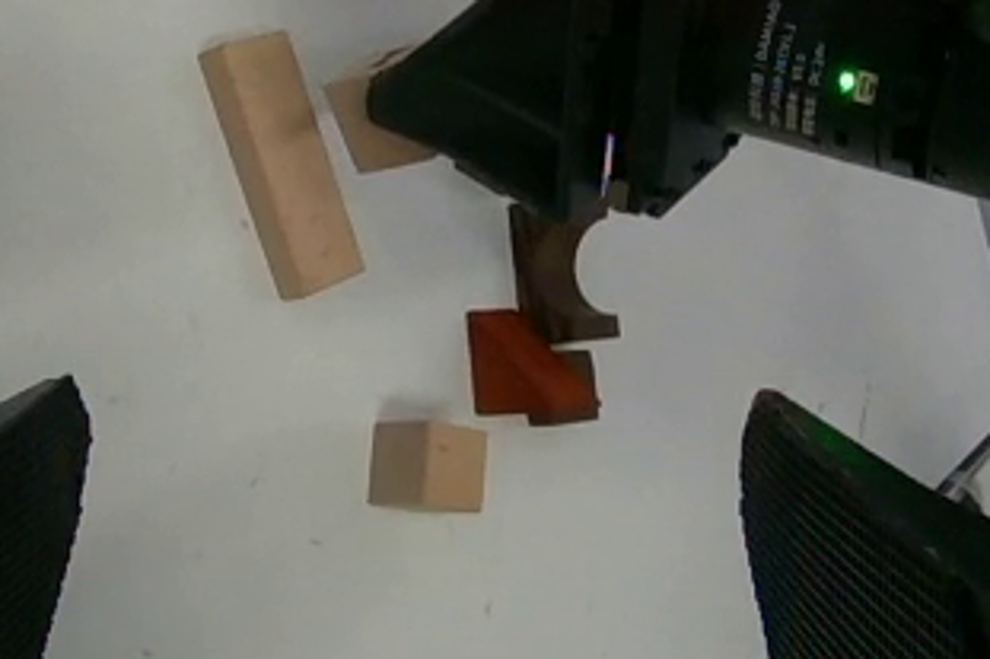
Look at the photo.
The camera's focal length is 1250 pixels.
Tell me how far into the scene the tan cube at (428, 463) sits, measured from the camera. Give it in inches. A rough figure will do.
17 inches
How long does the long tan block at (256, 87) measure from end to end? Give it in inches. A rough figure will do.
4 inches
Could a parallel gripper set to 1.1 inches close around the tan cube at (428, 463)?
No
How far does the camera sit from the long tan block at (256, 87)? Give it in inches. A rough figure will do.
17 inches
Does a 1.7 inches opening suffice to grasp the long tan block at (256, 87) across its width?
Yes
